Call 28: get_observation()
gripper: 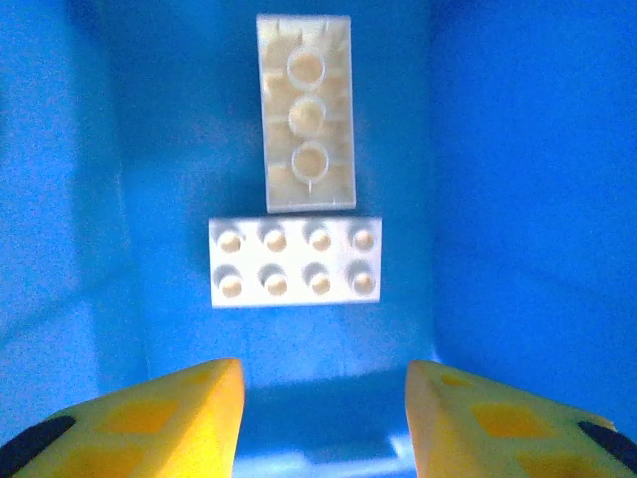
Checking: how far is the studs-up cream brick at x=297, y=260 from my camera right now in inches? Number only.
5.6
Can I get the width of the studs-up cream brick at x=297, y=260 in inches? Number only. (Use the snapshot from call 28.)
1.3
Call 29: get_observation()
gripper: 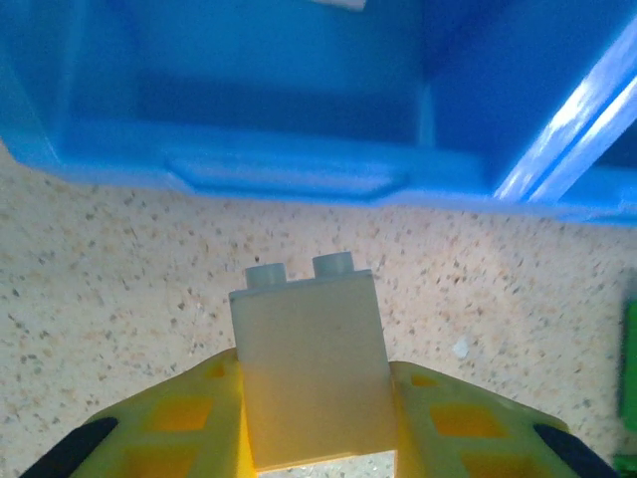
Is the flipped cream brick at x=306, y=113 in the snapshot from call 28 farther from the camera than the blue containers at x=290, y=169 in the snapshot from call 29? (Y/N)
Y
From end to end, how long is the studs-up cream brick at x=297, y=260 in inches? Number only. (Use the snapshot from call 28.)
2.5
